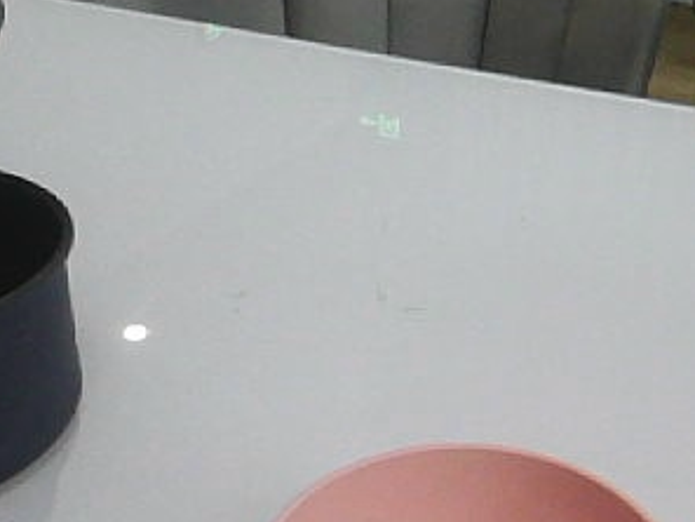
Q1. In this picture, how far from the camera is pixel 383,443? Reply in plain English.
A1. The estimated depth of pixel 383,443 from the camera is 51.5 centimetres.

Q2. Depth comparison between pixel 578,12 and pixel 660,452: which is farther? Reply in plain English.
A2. Between pixel 660,452 and pixel 578,12, the one that lies farther from the camera is pixel 578,12.

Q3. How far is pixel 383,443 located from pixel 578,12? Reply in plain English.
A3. Measured point to point, pixel 383,443 and pixel 578,12 are 91.4 centimetres apart.

